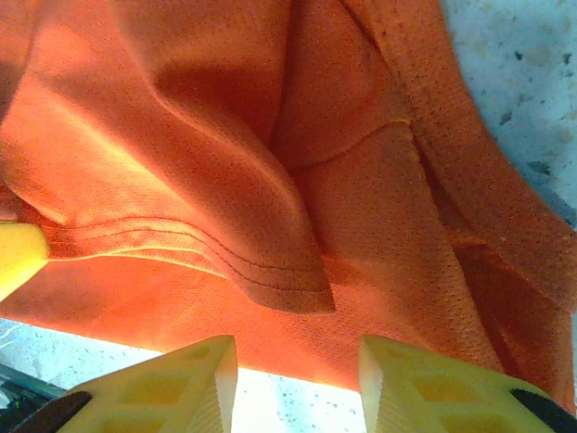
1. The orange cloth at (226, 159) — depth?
9.6 cm
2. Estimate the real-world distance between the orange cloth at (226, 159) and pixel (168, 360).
5.0 cm
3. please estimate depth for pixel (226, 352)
8.2 cm
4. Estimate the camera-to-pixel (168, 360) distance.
7.6 cm
